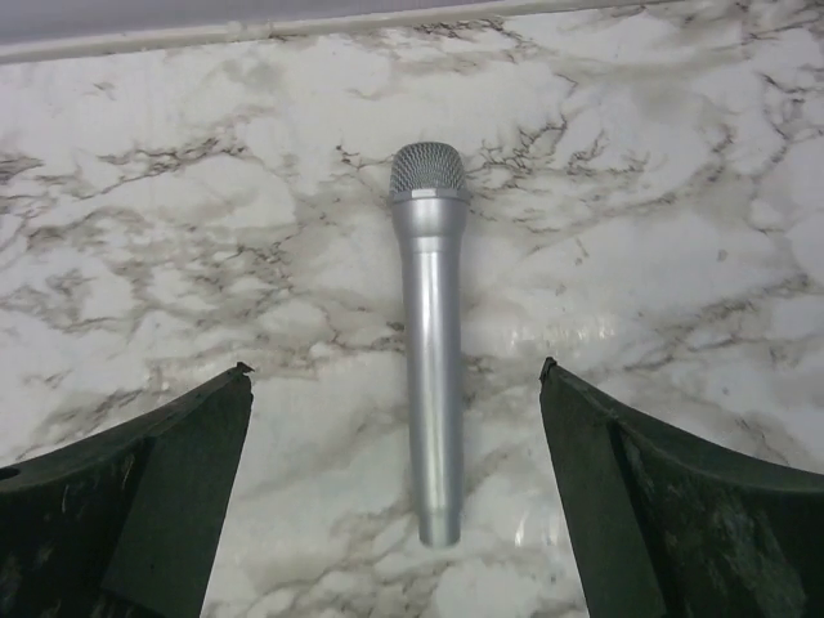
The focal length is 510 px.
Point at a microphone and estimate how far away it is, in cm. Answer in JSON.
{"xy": [431, 336], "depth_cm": 29.0}
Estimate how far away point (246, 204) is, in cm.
33.4
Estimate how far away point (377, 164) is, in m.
0.33
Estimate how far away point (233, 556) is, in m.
0.32
